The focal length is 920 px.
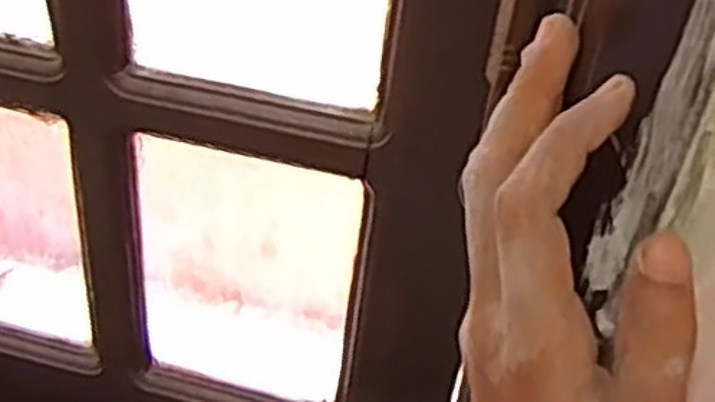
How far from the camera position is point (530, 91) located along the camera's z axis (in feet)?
0.878

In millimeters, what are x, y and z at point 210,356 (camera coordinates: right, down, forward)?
(-342, 362, 2110)

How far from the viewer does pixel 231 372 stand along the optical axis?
2.141 m

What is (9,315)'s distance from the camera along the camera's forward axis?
7.302 ft

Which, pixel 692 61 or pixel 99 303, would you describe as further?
pixel 99 303

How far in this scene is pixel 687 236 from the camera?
0.300m

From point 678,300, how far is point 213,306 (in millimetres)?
1916

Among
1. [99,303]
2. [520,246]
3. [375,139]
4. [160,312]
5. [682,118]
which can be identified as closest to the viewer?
[520,246]

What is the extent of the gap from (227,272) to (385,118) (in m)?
1.728

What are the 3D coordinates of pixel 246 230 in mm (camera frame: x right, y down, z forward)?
(-256, 67, 2087)

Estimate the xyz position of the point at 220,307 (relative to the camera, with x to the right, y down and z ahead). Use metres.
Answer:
(-0.319, 0.249, 2.114)

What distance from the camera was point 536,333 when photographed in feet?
0.835

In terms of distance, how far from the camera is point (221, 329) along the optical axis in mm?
2126

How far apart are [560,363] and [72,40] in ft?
0.921

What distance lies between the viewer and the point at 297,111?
42.3 cm

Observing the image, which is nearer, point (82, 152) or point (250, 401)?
point (82, 152)

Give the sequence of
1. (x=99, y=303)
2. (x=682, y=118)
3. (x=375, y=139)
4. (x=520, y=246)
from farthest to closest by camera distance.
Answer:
(x=99, y=303)
(x=375, y=139)
(x=682, y=118)
(x=520, y=246)

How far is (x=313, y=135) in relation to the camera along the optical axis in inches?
16.71

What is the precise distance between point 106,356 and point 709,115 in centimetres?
41.8

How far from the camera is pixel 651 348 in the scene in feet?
0.803

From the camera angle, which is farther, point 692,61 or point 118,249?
point 118,249

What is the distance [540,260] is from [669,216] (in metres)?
0.072
